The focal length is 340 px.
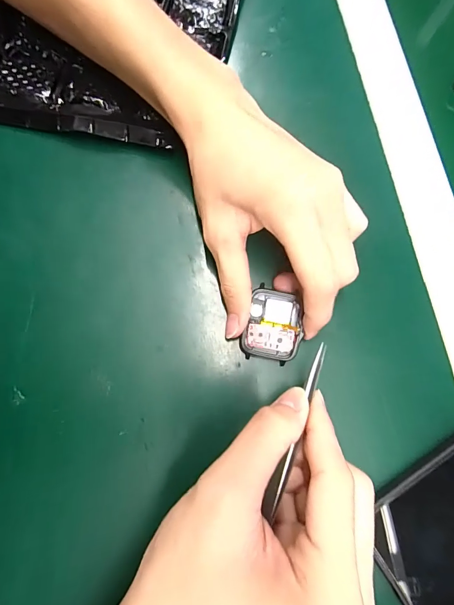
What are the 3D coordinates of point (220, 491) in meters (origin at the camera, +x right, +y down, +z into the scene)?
(-0.002, 0.079, 0.141)

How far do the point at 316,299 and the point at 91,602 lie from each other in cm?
20.3

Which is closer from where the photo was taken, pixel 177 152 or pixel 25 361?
pixel 25 361

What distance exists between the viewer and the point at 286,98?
0.282m

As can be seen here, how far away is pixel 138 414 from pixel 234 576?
107 millimetres

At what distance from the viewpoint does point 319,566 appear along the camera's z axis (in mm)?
125

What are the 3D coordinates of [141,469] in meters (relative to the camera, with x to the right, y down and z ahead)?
(-0.051, 0.101, 0.206)

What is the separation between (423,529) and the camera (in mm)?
191

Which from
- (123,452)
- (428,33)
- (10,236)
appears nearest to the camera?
(123,452)

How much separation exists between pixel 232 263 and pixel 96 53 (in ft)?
0.561

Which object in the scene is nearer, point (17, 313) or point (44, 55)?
point (17, 313)

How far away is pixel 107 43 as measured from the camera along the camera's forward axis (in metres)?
0.212

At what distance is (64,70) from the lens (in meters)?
0.266

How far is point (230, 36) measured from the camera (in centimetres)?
27.3

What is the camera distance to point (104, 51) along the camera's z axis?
0.720 ft

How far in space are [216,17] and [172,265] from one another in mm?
210

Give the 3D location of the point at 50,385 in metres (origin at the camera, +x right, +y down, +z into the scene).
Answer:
(-0.111, 0.053, 0.216)

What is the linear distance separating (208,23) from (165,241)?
0.621 feet

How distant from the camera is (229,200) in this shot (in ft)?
0.646

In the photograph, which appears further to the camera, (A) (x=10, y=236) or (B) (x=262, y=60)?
(B) (x=262, y=60)

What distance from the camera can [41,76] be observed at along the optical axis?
263 millimetres

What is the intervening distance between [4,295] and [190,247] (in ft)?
0.412

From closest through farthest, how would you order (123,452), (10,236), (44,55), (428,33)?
(123,452)
(10,236)
(44,55)
(428,33)
